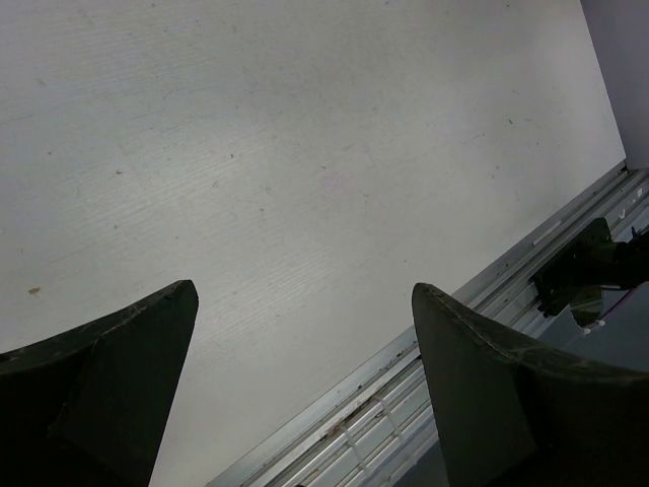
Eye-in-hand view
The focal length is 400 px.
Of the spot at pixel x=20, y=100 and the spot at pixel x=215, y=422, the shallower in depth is the spot at pixel x=20, y=100.
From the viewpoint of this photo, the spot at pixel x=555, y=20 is 0.607 m away.
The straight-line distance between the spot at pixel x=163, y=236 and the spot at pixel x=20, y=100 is 0.138 m.
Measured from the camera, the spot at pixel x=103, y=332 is 0.094 m away.
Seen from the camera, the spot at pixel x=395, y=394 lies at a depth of 0.438 m.
